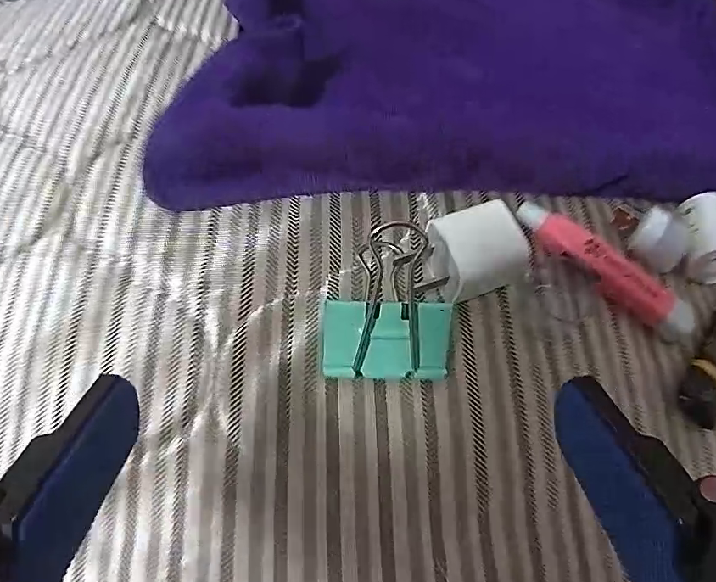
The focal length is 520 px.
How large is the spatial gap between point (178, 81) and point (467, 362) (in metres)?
0.192

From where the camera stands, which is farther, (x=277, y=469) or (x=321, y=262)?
(x=321, y=262)

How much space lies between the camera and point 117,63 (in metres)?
0.242

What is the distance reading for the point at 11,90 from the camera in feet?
0.750

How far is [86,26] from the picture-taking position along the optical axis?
0.848 feet

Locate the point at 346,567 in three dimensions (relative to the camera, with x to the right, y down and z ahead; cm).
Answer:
(-0.3, 8.4, 14.2)

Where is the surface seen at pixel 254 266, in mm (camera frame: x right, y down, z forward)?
(-38, -9, 189)

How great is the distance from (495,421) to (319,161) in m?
0.111

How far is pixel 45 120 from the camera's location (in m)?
0.220

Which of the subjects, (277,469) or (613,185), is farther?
(613,185)

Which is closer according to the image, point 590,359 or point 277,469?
point 277,469

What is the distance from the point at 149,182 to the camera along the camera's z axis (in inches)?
7.53

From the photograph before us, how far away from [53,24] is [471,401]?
0.322 metres

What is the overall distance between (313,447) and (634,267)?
14.0 centimetres

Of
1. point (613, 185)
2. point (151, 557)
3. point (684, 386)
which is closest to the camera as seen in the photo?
point (151, 557)

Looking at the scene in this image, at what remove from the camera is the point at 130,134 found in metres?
0.218

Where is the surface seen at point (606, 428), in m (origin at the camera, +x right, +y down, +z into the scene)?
(0.047, 0.027, 0.089)

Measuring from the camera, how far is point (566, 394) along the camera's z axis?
0.106 meters

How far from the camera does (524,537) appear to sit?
0.490ft

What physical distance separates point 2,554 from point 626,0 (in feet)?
1.416

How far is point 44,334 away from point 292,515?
11.0 centimetres

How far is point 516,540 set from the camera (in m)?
0.149

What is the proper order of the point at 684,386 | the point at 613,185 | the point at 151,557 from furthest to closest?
1. the point at 613,185
2. the point at 684,386
3. the point at 151,557
